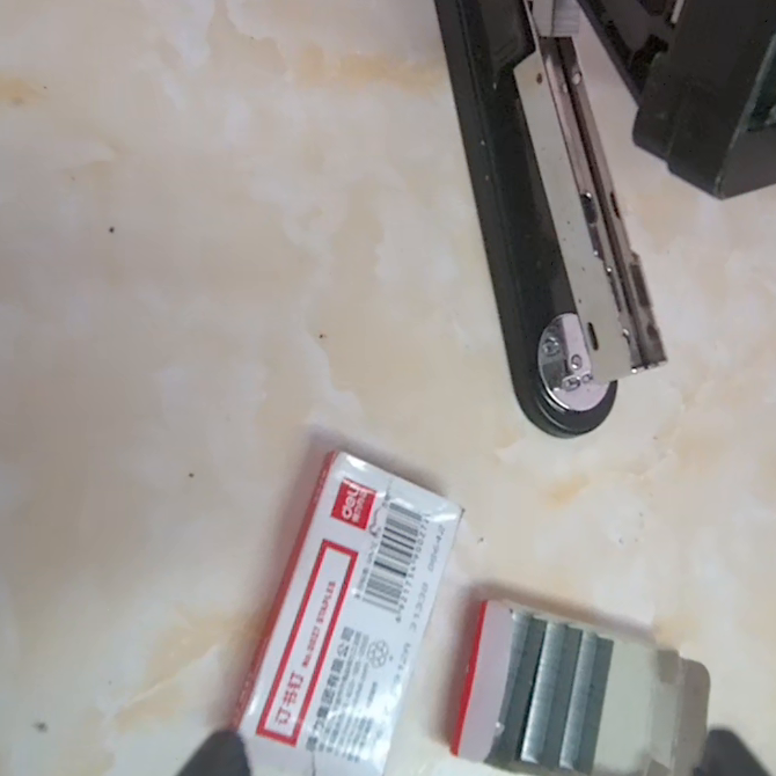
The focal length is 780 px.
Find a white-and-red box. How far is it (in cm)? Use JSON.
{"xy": [322, 700], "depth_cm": 18.4}
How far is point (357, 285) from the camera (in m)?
0.22
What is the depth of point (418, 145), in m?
0.24
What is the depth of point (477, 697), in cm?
20.8
